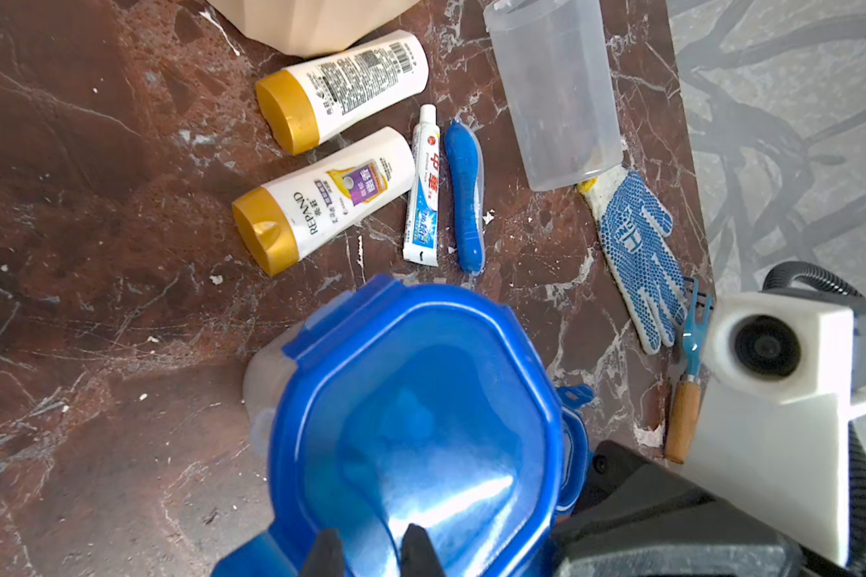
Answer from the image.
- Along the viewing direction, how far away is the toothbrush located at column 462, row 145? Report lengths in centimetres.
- around 32.3 cm
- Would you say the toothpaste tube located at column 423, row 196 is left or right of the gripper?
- right
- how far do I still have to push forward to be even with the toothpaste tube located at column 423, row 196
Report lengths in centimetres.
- around 23.8 cm
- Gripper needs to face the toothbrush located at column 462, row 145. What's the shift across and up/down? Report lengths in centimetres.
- 6.9 cm to the right / 4.1 cm up
